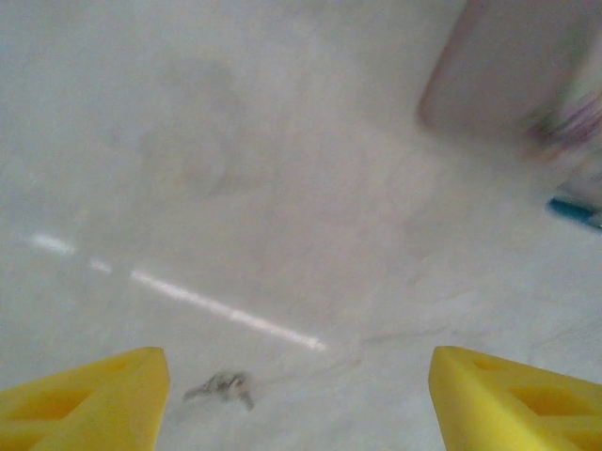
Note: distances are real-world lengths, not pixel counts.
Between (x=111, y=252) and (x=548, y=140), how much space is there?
0.196 meters

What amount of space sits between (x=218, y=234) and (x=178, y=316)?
0.178ft

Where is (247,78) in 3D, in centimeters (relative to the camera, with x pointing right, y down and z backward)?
(-2.3, -7.1, -17.6)

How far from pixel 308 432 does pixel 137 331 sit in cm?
14.7

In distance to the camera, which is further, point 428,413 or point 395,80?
point 428,413

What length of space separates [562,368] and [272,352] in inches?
10.29

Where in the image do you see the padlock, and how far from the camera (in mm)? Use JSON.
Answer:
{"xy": [574, 210], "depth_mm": 219}

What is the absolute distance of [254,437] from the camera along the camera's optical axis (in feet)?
0.840

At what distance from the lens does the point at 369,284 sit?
23.5 centimetres

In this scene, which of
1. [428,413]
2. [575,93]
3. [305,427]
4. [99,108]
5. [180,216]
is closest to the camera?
[575,93]

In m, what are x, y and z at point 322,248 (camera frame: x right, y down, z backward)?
(0.016, 0.013, -0.217)

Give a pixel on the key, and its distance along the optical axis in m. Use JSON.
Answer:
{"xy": [221, 386], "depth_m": 0.234}

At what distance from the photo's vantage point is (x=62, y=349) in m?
0.199

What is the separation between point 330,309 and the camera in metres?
0.234

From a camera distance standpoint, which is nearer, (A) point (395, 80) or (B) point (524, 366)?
(B) point (524, 366)

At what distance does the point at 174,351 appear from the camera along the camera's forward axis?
0.217 metres

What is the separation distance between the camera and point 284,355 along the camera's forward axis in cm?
23.7

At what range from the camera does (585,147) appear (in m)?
0.129

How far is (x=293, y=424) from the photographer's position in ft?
0.855
